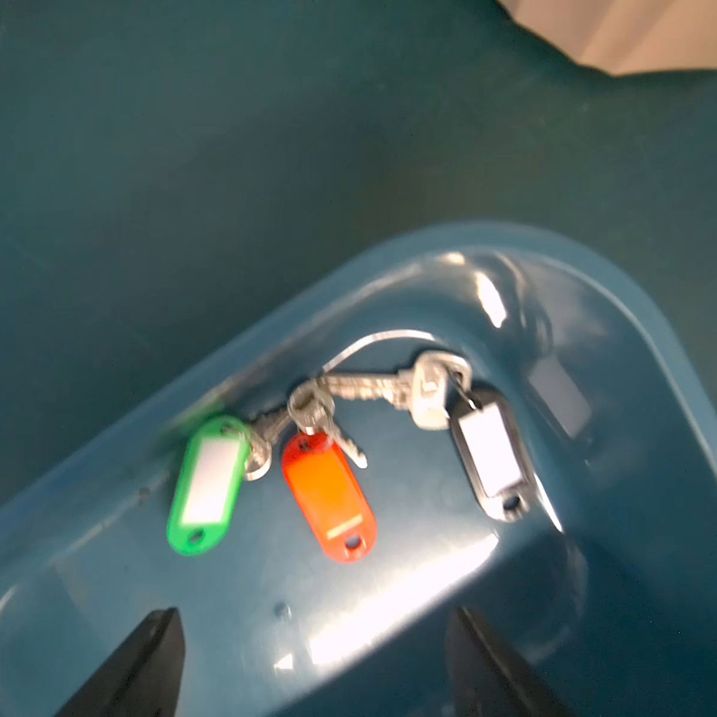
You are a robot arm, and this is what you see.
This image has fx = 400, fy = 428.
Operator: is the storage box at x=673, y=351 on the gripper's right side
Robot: yes
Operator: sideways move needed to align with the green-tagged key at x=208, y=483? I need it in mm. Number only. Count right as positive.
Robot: -35
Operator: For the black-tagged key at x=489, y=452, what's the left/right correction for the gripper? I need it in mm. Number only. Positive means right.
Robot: +60
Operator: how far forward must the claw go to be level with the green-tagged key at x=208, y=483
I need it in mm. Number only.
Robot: 40
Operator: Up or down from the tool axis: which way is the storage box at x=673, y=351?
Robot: up
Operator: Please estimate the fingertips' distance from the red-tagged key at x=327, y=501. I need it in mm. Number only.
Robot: 45
